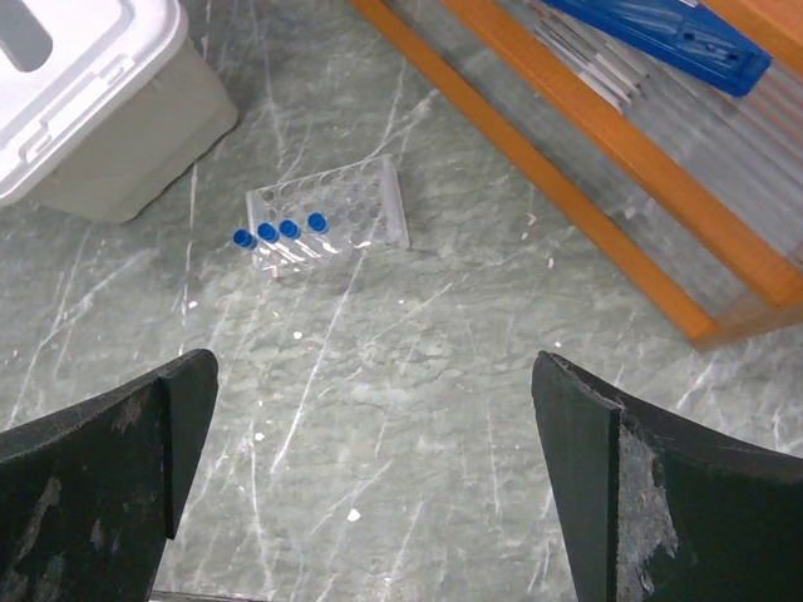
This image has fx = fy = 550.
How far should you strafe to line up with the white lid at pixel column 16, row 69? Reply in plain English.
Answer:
The sideways correction needed to align the end effector with the white lid at pixel column 16, row 69 is 0.283 meters left.
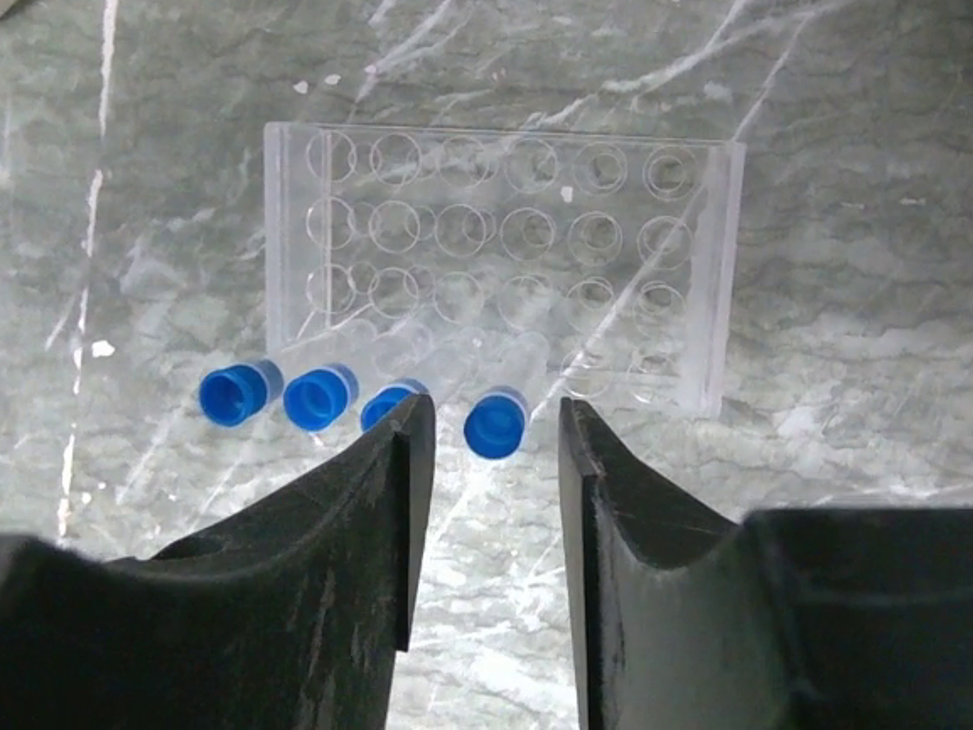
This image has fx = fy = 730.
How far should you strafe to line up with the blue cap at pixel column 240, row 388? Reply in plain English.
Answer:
The sideways correction needed to align the end effector with the blue cap at pixel column 240, row 388 is 0.057 meters left.
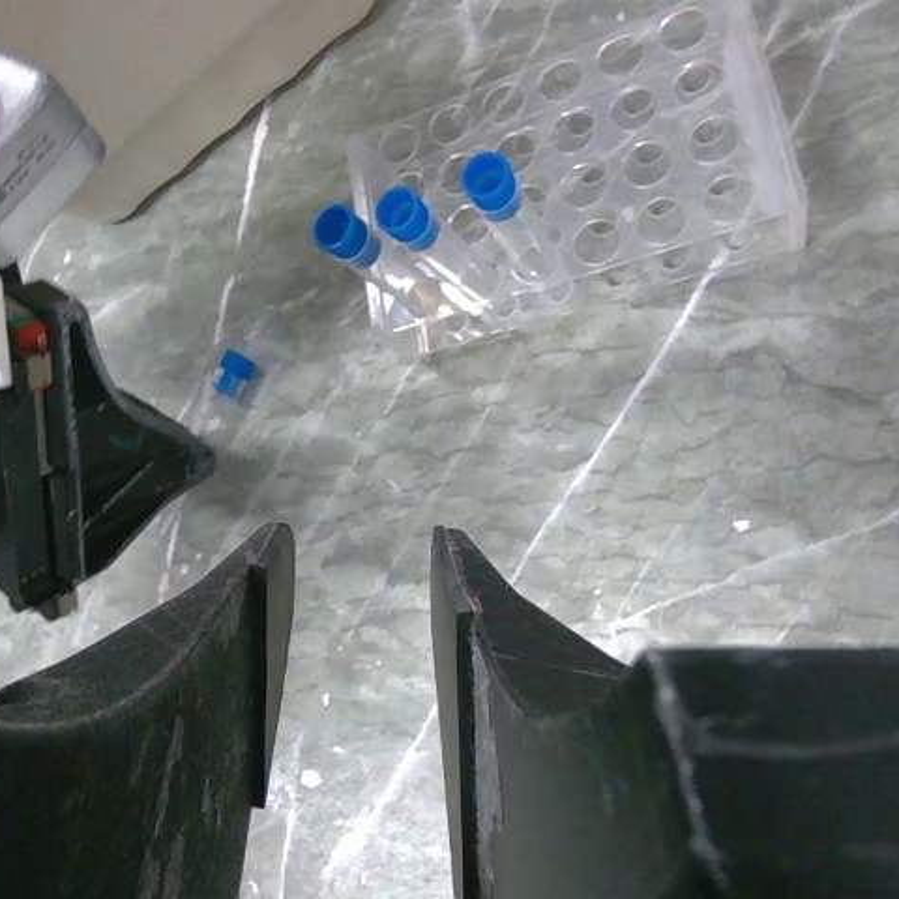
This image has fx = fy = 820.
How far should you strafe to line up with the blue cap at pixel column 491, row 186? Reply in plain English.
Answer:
The sideways correction needed to align the end effector with the blue cap at pixel column 491, row 186 is 0.030 meters right.
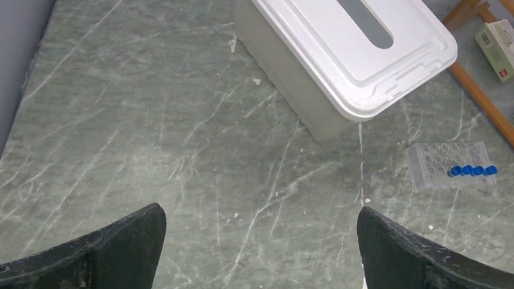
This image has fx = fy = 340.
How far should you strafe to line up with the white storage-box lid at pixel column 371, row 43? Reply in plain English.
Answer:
The sideways correction needed to align the end effector with the white storage-box lid at pixel column 371, row 43 is 0.125 meters right.
